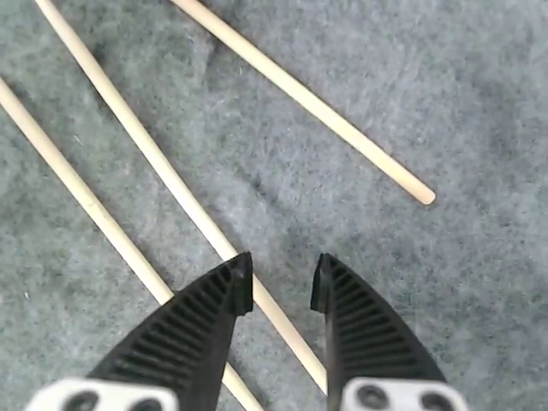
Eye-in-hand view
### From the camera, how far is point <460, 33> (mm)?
146 mm.

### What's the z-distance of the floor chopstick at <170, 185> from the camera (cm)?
14.1 cm.

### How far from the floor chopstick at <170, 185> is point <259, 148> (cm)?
3.5 cm.

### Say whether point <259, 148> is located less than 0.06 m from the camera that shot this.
No.

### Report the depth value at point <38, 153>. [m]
0.141 m.

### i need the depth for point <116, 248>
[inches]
5.5 in.

